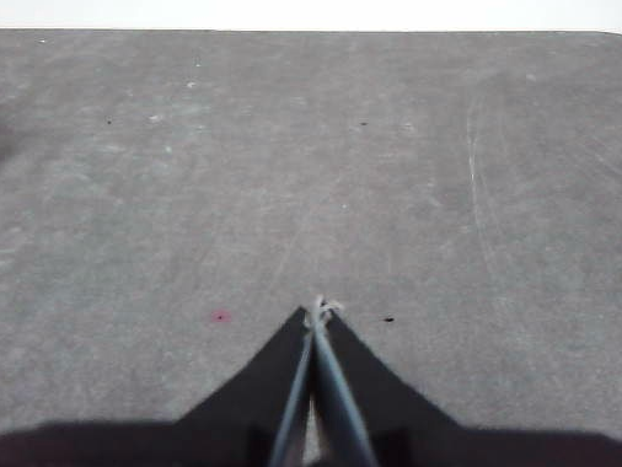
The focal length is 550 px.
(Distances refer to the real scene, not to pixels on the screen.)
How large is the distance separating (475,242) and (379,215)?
0.212ft

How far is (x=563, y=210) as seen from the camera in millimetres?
377

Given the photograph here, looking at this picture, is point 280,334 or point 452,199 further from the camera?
point 452,199

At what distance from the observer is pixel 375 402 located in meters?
0.087

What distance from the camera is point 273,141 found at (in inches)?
18.04

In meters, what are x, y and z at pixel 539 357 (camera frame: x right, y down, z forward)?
(0.112, 0.061, 0.274)

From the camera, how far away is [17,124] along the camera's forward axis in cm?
47.9

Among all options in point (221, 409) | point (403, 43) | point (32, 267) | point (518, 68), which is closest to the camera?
point (221, 409)

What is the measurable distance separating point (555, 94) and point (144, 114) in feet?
1.294

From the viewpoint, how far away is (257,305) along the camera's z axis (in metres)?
0.302

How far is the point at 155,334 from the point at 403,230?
0.166 meters

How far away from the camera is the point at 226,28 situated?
28.12 inches

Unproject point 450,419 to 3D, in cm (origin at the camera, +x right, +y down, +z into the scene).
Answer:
(2.1, 2.8, 8.5)

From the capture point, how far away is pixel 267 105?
0.517 metres

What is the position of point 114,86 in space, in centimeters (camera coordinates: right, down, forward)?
(-19.5, -14.6, 55.1)

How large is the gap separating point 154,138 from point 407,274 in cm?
25.4

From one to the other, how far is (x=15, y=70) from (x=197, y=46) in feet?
0.644

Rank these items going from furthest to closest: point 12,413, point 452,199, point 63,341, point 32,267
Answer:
point 452,199 → point 32,267 → point 63,341 → point 12,413

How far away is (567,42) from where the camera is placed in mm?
681

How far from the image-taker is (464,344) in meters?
0.280

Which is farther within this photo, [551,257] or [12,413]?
[551,257]

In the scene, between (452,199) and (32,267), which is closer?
(32,267)

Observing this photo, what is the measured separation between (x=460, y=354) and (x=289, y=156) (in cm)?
22.1
